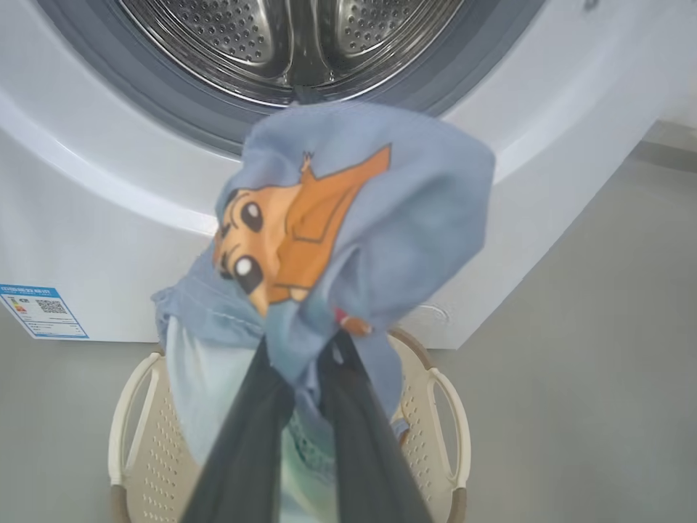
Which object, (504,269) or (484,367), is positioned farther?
(484,367)

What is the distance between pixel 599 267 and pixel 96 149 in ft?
2.91

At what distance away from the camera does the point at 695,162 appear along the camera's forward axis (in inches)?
45.15

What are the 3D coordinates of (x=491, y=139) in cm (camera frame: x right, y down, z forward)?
(11.4, -9.8, 29.4)

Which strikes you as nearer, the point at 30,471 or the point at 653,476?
the point at 30,471

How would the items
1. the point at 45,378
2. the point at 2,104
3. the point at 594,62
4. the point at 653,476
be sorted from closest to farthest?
the point at 2,104 < the point at 594,62 < the point at 45,378 < the point at 653,476

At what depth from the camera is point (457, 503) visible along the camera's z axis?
0.30m

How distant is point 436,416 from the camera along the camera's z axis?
1.202ft

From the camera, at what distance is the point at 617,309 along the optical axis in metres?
0.71

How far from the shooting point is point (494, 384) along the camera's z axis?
54.7 centimetres

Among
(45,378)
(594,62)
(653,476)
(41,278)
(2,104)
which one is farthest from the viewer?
(653,476)

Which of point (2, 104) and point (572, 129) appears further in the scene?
point (572, 129)

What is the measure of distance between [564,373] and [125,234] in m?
0.64

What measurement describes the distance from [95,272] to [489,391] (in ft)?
1.73

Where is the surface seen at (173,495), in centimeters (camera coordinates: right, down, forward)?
(-17.0, 22.8, 33.3)

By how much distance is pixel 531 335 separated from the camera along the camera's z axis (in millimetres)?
621

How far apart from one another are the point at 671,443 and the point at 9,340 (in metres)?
0.94

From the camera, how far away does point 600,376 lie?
0.60 metres

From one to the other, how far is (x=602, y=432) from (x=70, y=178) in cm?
70.6

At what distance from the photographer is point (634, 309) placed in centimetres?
71.9

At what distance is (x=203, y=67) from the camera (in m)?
0.27

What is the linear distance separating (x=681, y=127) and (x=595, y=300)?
0.94 metres

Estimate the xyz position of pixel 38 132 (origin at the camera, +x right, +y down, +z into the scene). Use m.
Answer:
(-0.210, -0.088, 0.218)
